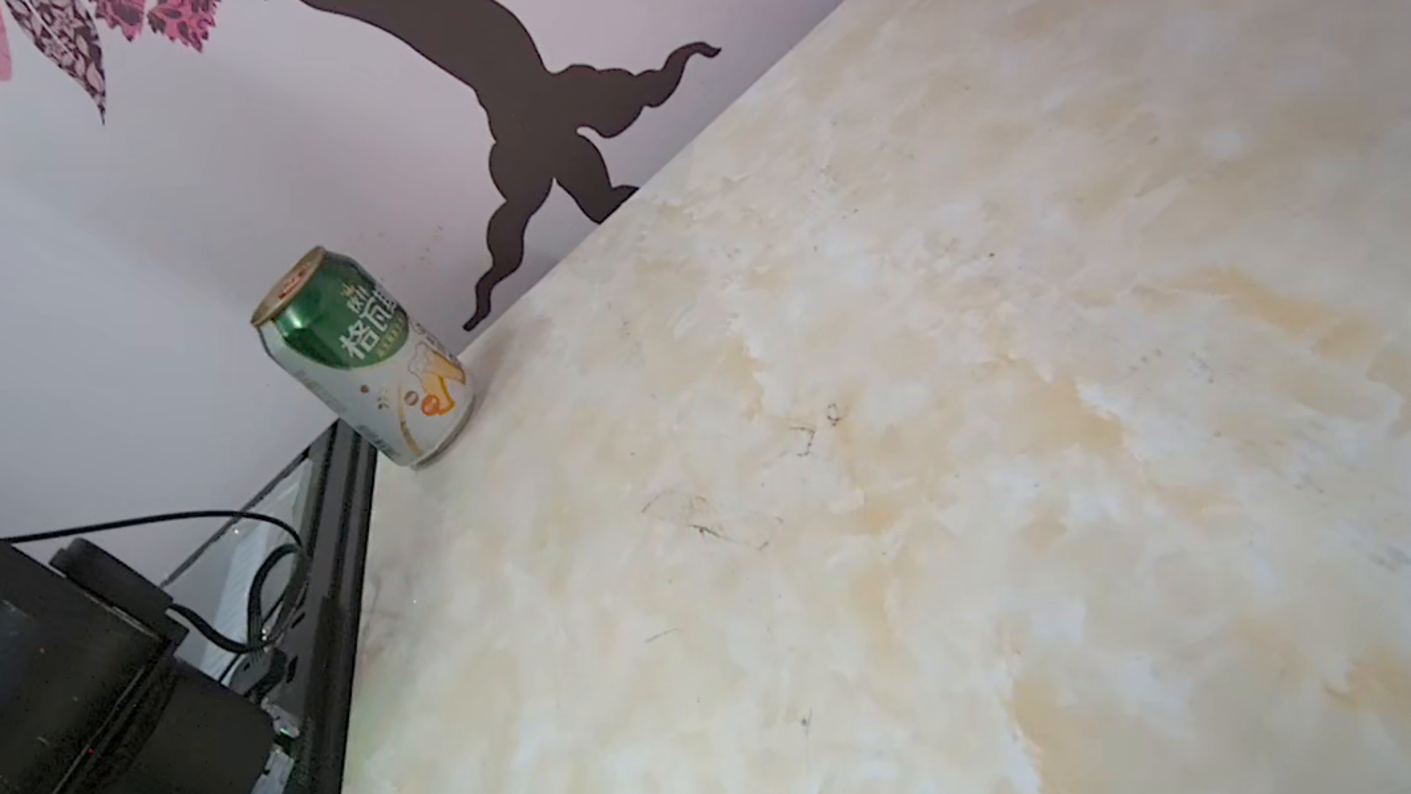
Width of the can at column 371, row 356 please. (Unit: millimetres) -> 63
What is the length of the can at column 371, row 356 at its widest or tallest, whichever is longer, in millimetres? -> 118
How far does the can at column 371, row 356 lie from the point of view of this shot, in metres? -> 0.466
